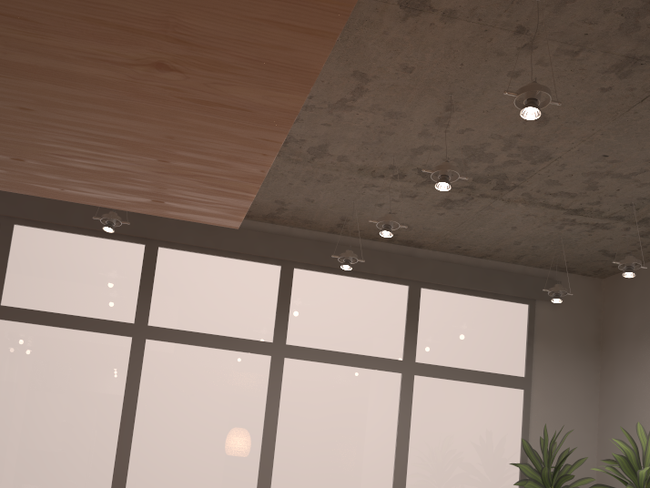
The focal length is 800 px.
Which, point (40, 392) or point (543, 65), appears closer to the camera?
point (543, 65)

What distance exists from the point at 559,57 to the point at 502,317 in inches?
125

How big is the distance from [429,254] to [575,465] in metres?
1.93

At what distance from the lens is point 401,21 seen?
341 cm

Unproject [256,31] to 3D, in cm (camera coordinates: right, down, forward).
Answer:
(-17, -53, 208)

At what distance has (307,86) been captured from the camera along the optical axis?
2.34m

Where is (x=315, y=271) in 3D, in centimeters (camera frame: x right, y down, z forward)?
(-7, 21, 613)

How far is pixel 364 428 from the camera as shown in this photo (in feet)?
19.4

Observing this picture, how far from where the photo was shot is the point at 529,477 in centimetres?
564

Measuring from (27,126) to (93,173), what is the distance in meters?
0.42

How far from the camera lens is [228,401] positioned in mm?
5710

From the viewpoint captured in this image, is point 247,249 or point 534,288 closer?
point 247,249

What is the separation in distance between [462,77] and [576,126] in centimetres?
75

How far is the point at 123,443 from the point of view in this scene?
5.44 meters

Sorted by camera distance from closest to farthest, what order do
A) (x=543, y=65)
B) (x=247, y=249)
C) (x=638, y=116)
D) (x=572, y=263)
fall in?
(x=543, y=65) → (x=638, y=116) → (x=247, y=249) → (x=572, y=263)

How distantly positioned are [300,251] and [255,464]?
1.62 m

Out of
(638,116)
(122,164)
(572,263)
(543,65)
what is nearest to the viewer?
(122,164)

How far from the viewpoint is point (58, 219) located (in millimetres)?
5707

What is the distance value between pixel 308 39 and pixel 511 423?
477 cm

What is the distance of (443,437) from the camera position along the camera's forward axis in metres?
6.05

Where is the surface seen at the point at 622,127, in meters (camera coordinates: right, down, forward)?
(1.47, -0.57, 4.13)

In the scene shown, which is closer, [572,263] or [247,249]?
[247,249]

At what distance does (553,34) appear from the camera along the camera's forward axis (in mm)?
3411
